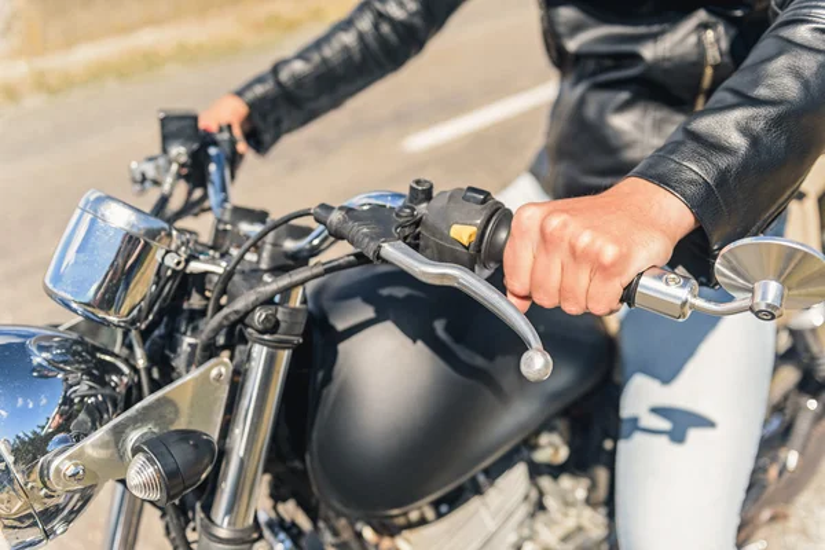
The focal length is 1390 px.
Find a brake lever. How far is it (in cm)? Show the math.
Pixel: (479, 293)
Edges: (393, 241), (552, 359)
Apparent size = √((552 − 393)² + (359 − 241)²) = 198 px
Physical size ≈ 14.9 cm
Distance = focal length × physical size ÷ apparent size = 1390 × 14.9 ÷ 198 = 104.6 cm
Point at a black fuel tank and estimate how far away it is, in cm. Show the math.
Pixel: (426, 387)
Edges: (314, 417), (608, 340)
Apparent size = √((608 − 314)² + (417 − 340)²) = 304 px
Physical size ≈ 28.3 cm
Distance = focal length × physical size ÷ apparent size = 1390 × 28.3 ÷ 304 = 129.4 cm
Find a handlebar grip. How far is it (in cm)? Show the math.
Pixel: (501, 242)
Edges: (483, 233), (635, 293)
Apparent size = √((635 − 483)² + (293 − 233)²) = 163 px
Physical size ≈ 13.1 cm
Distance = focal length × physical size ÷ apparent size = 1390 × 13.1 ÷ 163 = 111.7 cm
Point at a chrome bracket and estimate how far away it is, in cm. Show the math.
Pixel: (145, 421)
Edges: (48, 484), (230, 377)
Apparent size = √((230 − 48)² + (484 − 377)²) = 211 px
Physical size ≈ 17.6 cm
Distance = focal length × physical size ÷ apparent size = 1390 × 17.6 ÷ 211 = 115.9 cm
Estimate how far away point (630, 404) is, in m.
1.403
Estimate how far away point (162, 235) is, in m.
1.193
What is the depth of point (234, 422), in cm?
119.7
